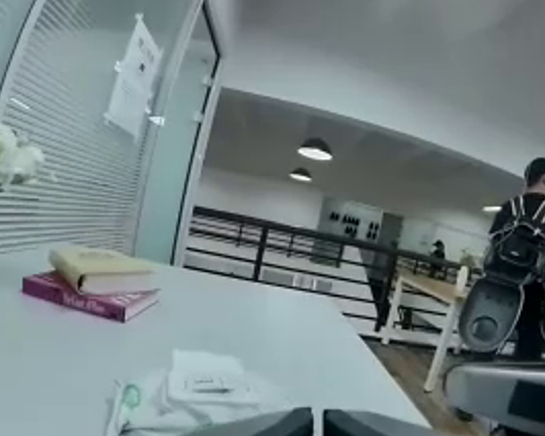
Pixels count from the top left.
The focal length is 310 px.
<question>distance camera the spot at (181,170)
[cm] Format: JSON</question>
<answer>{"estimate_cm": 250}</answer>
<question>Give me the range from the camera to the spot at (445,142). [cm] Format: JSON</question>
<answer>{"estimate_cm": 285}</answer>
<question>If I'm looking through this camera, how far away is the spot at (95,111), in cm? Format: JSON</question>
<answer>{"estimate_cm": 113}</answer>
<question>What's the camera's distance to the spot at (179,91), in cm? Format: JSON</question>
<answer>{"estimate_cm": 205}</answer>
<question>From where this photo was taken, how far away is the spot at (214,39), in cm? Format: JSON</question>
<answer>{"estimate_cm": 240}</answer>
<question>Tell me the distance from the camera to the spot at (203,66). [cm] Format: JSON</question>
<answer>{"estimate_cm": 242}</answer>
